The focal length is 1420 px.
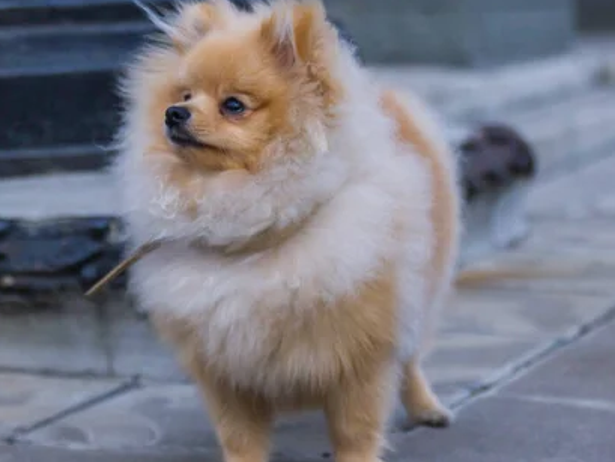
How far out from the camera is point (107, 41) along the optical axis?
4.34 m

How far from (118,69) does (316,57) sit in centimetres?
174

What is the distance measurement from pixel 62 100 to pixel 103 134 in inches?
6.4

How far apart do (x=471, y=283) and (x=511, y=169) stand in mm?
644

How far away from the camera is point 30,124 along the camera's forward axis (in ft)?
14.1

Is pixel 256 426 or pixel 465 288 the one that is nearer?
pixel 256 426

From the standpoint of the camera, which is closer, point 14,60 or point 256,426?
point 256,426

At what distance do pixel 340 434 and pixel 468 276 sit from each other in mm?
2290

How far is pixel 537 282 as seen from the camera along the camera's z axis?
488 centimetres

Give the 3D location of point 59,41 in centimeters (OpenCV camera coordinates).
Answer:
(-75, -58, 433)

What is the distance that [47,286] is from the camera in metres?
3.79

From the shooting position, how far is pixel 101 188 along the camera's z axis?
13.6 feet

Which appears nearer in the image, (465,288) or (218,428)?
(218,428)

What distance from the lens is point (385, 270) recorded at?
269 centimetres

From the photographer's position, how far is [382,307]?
270 centimetres

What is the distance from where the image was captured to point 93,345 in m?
3.88

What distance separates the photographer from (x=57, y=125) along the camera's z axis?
170 inches

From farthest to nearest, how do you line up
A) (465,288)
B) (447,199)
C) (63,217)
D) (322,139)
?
(465,288)
(63,217)
(447,199)
(322,139)

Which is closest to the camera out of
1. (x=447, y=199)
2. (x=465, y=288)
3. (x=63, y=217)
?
(x=447, y=199)

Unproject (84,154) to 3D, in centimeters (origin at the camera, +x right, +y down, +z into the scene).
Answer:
(-67, -23, 430)

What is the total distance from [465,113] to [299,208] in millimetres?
4436

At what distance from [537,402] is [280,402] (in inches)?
33.9

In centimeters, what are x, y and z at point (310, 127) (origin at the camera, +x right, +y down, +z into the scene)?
(1, -19, 261)
